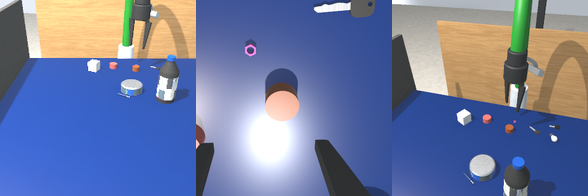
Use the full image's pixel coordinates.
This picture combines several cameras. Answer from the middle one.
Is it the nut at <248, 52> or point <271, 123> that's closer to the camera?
The nut at <248, 52>
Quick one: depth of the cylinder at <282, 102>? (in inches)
9.0 in
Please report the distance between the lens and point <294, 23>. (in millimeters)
220 mm
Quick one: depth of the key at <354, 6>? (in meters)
0.215 m
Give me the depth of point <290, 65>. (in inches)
9.3 in
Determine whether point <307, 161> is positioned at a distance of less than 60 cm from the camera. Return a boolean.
True
